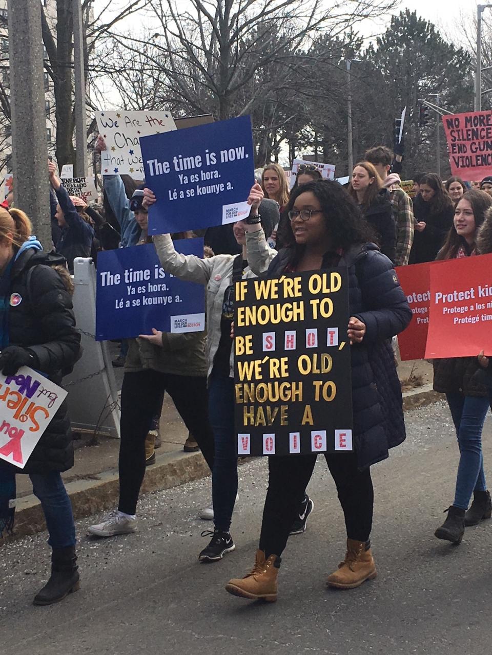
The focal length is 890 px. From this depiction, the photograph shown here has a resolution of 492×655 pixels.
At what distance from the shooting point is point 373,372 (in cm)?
381

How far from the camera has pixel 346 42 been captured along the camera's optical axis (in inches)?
875

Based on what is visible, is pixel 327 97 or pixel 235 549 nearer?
pixel 235 549

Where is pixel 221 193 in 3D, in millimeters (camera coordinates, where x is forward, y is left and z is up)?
(4379, 122, 657)

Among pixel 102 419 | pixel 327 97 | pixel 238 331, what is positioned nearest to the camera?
pixel 238 331

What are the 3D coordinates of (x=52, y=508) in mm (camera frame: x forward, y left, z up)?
(3992, 864, -812)

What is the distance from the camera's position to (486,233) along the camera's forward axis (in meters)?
4.31

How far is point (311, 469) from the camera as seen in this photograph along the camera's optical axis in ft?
12.8

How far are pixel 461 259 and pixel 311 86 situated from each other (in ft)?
60.1

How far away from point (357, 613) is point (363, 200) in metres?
3.80

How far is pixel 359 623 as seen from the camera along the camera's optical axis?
3605 millimetres

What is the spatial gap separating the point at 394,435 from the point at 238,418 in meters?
0.70

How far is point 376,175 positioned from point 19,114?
8.83 feet

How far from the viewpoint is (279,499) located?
12.6ft

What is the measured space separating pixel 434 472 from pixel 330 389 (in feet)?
8.31

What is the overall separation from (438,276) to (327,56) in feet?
60.1

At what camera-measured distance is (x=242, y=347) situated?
3.75 meters

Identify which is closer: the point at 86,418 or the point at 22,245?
the point at 22,245

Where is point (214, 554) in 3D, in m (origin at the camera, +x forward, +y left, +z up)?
(4.41, 0.16, -1.12)

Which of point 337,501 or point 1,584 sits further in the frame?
point 337,501

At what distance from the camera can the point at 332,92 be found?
22.1 metres

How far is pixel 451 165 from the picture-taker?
10102mm

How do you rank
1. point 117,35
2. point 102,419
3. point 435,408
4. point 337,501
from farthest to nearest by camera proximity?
point 117,35
point 435,408
point 102,419
point 337,501
